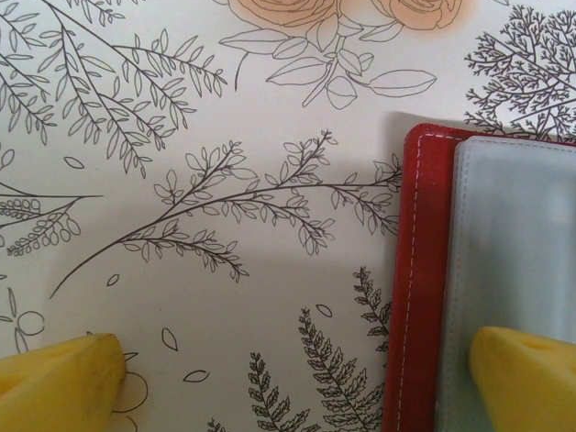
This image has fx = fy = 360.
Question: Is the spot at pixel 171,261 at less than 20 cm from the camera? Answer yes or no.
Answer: Yes.

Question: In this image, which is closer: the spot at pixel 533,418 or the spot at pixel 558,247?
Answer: The spot at pixel 533,418.

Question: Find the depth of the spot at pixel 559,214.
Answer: Roughly 10.0 cm.

